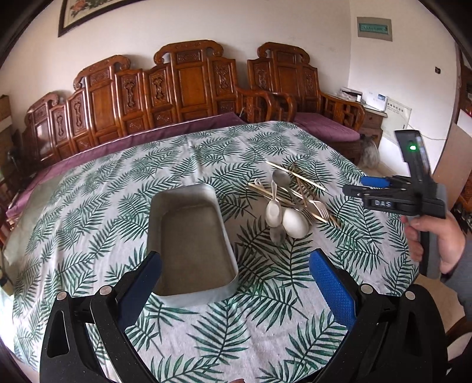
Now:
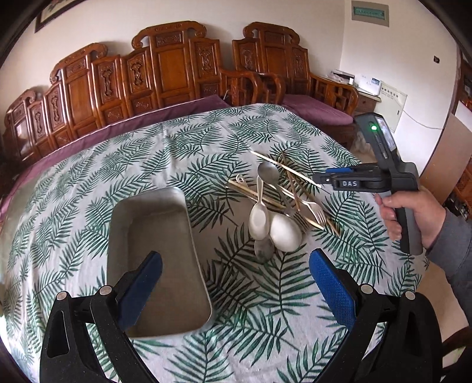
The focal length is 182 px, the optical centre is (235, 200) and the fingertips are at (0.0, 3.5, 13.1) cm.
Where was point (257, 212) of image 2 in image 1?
[272, 206]
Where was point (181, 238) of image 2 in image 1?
[210, 226]
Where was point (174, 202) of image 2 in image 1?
[205, 197]
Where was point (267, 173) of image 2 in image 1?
[280, 178]
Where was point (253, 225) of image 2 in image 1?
[269, 215]
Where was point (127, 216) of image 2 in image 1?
[162, 207]
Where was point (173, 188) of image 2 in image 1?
[205, 185]
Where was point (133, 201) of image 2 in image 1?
[169, 194]
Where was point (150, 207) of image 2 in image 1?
[183, 201]
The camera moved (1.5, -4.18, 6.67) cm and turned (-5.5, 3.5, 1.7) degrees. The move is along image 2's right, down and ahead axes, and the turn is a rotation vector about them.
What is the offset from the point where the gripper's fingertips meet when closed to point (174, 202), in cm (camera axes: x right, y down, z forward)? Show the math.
In image 1: (205, 197)
Lens distortion: small
Corrected for the turn = (205, 197) rotated by (5.5, -3.5, -1.7) degrees = (193, 180)
Shift in y = 180 - 202 = -22 px
Pixels from centre = 180 - 200 = -20 px
Depth = (focal length * move down - pixels from centre * move ahead) / shift = (182 * (-4.18) - (-20) * 6.67) / (-22) = (-760.76 - (-133.4)) / (-22) = -627.36 / (-22) = 28.5 cm
Right of the camera: about -10.1 cm
Down from the camera: about 0.3 cm
Offset = (right, down, depth) - fingertips = (-10.1, 0.3, 28.5) - (0.0, 3.5, 13.1) = (-10.1, -3.2, 15.4) cm
Is that point where the fingertips would close? no
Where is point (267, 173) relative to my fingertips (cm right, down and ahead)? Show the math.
In image 1: (280, 178)
Lens distortion: small
Corrected for the turn = (280, 178) rotated by (5.5, -3.5, -1.7) degrees = (268, 159)
Shift in y = 159 - 173 = -14 px
Pixels from centre = 159 - 200 = -41 px
Depth = (focal length * move down - pixels from centre * move ahead) / shift = (182 * (-4.18) - (-41) * 6.67) / (-14) = (-760.76 - (-273.47)) / (-14) = -487.29 / (-14) = 34.8 cm
Right of the camera: about 6.2 cm
Down from the camera: about -5.4 cm
Offset = (right, down, depth) - fingertips = (6.2, -5.4, 34.8) - (0.0, 3.5, 13.1) = (6.2, -8.9, 21.7) cm
Is that point where the fingertips would close? no
